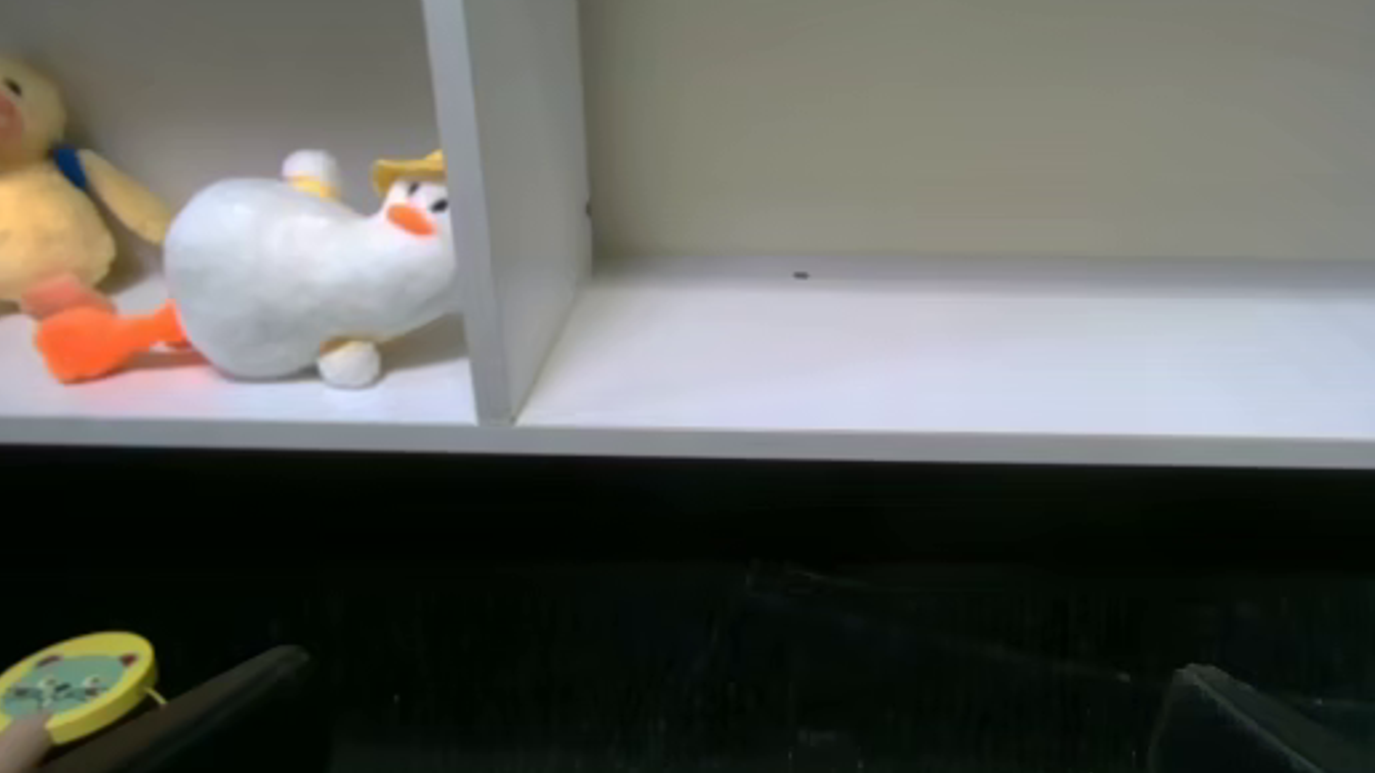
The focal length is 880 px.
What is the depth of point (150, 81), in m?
0.42
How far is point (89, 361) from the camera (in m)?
0.34
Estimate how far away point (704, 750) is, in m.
0.30
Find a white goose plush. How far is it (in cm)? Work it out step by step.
Location: (305, 278)
Opposite edges: (246, 179), (246, 377)
Size in the image = 377 - 179 = 198 px
Actual size ≈ 7.4 cm
Distance = focal length × actual size / size in the image = 880 × 7.4 / 198 = 32.9 cm
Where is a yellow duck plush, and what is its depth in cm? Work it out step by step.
Location: (27, 249)
Opposite edges: (31, 70), (31, 315)
Size in the image = 315 - 70 = 245 px
Actual size ≈ 11.2 cm
Distance = focal length × actual size / size in the image = 880 × 11.2 / 245 = 40.2 cm
